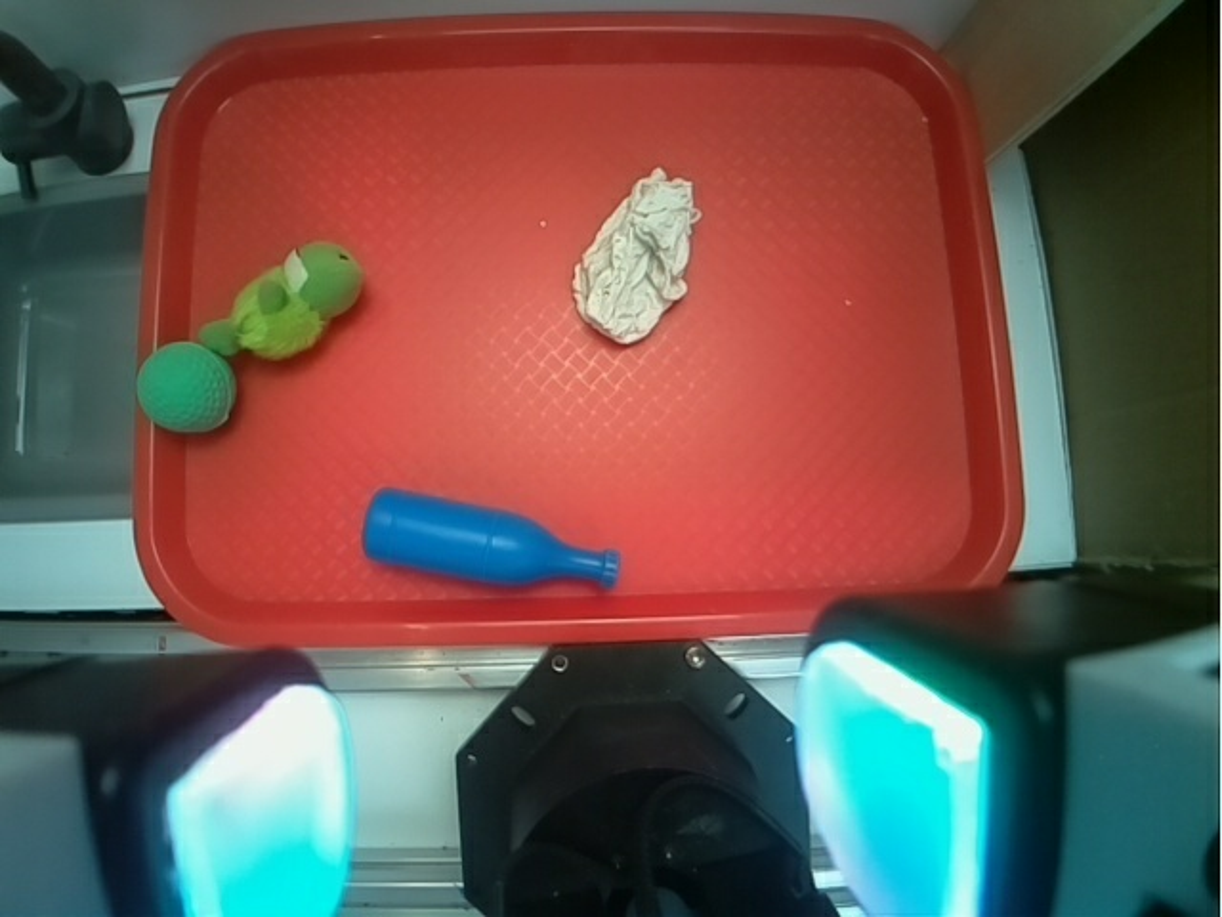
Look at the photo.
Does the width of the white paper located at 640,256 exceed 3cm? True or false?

True

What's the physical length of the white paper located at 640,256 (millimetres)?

Around 82mm

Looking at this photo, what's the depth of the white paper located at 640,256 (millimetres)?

Around 302mm

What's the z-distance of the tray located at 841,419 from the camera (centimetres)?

Around 30.4cm

